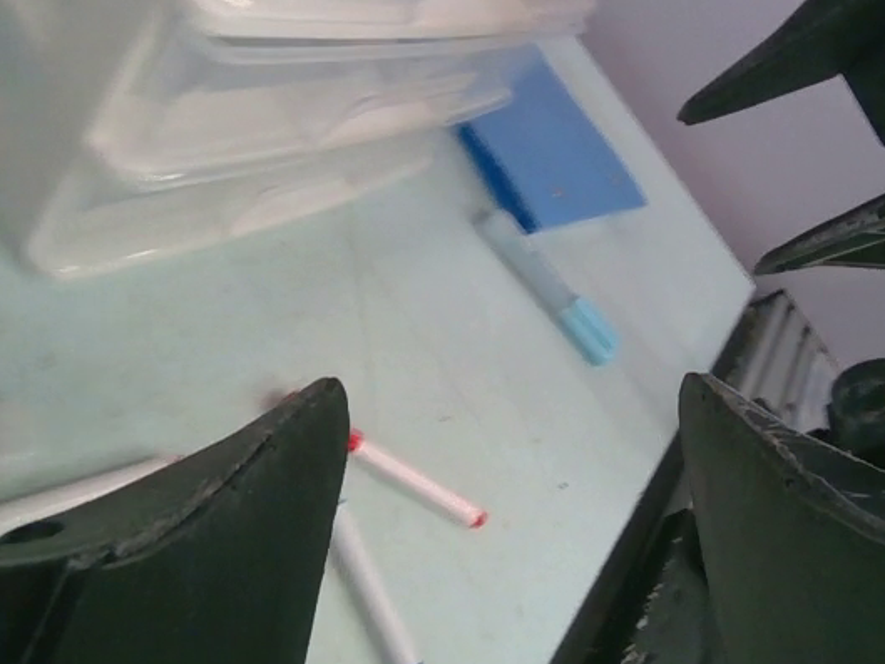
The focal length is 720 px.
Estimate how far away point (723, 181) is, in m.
0.751
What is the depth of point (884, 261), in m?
0.261
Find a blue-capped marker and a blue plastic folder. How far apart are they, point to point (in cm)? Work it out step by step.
Blue-capped marker: at (591, 333), depth ≈ 45.1 cm
Blue plastic folder: at (557, 176), depth ≈ 50.8 cm
Difference in the image plane ≈ 11.0 cm
Depth difference = 50.8 - 45.1 = 5.7 cm
Straight-line distance = √(difference in the image plane² + depth difference²) = √(11.0² + 5.7²) = 12.4 cm
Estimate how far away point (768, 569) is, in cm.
9.6
